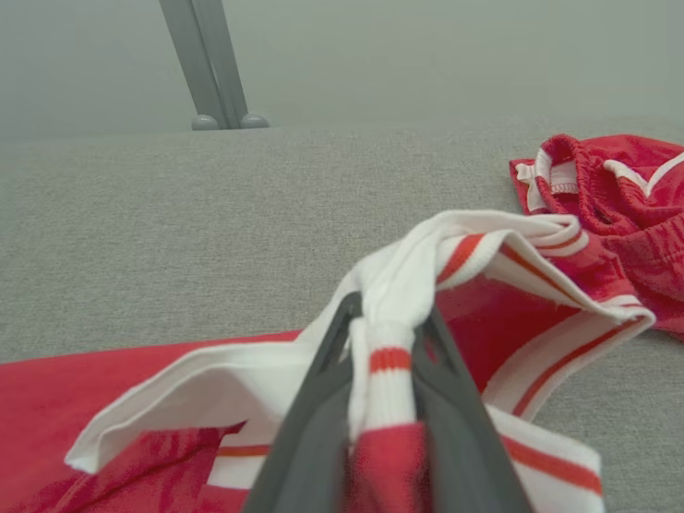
For the spot at pixel (669, 464) versus the spot at pixel (82, 253), closer to the camera is the spot at pixel (669, 464).
A string stretched from the spot at pixel (161, 495) to the spot at pixel (567, 300) would measure 162 millimeters.
Depth-wise, the spot at pixel (230, 146) exceeds the spot at pixel (161, 495) by 210 millimeters.
Relative to the camera, the spot at pixel (345, 44) sits at a depth of 625 millimeters.
Relative to the camera, the spot at pixel (567, 300) sits at a depth of 128 millimeters.
As far as I can tell, the spot at pixel (398, 189) is 311 millimeters from the camera.
The direct distance between the spot at pixel (669, 464) and the spot at pixel (345, 44) works out to 599 millimeters.
